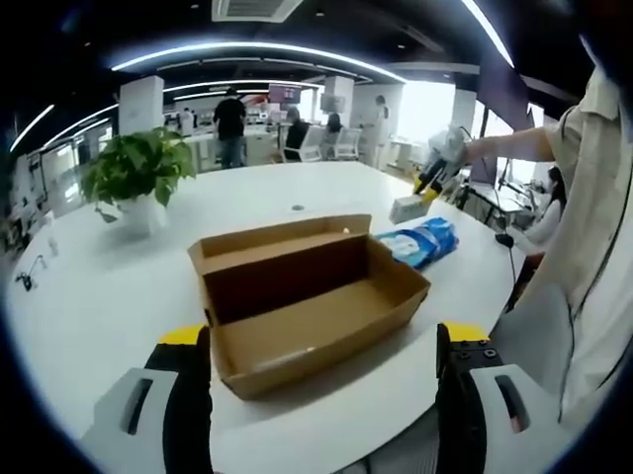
From the viewpoint of this shot, is the spot at pixel (383, 180) under 60 cm away? Answer in JSON.
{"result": false}
Is the spot at pixel (168, 211) nearer to the camera than the spot at pixel (467, 189), or the other way round? Answer in JSON.
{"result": "spot at pixel (168, 211)"}
How far off is the spot at pixel (260, 375) from whoever took this picture? Answer in centimetres. A rough figure will do. Answer in JSON.
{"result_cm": 16}
The spot at pixel (336, 197) is it farther from camera than the spot at pixel (216, 70)? Answer in JSON.
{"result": false}
So how far away from us is the spot at pixel (236, 85) in this picture? Answer in centimetres. A rough figure will do. Answer in JSON.
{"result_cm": 469}
Say how far the spot at pixel (260, 375) is from the spot at pixel (168, 211). Answer in centimetres. A rough figure will do. Answer in JSON.
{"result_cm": 65}
